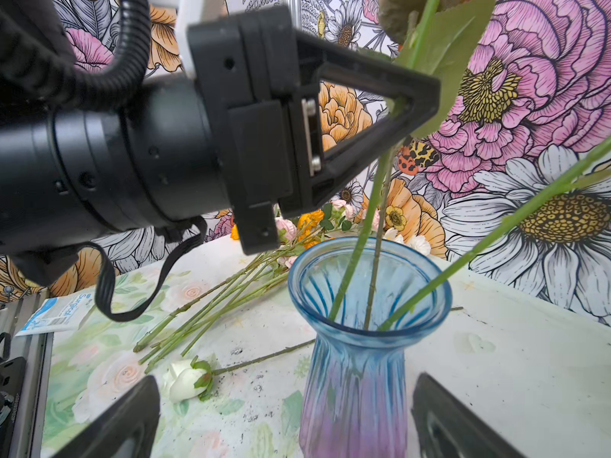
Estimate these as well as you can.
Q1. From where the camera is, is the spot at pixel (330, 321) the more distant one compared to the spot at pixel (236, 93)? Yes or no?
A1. Yes

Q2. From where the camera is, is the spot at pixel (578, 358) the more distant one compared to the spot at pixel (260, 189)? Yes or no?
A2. Yes

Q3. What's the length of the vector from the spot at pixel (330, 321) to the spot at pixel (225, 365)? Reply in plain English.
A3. The segment joining the spot at pixel (330, 321) and the spot at pixel (225, 365) has a length of 29.5cm.

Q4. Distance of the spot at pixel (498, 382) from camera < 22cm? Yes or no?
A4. No

